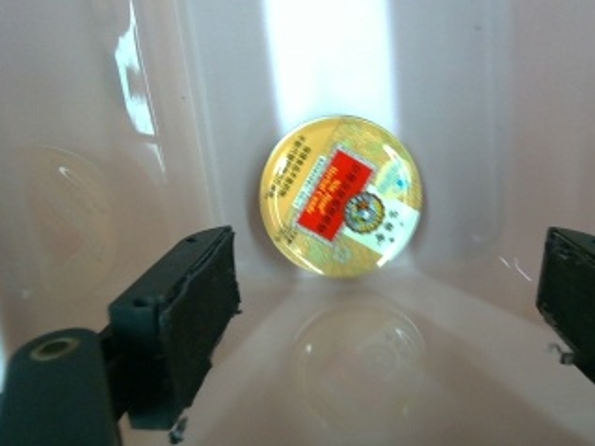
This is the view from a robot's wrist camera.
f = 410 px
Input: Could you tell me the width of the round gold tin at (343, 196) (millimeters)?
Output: I'd put it at 68 millimeters.
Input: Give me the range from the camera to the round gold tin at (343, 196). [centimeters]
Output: Somewhere near 17.3 centimeters.
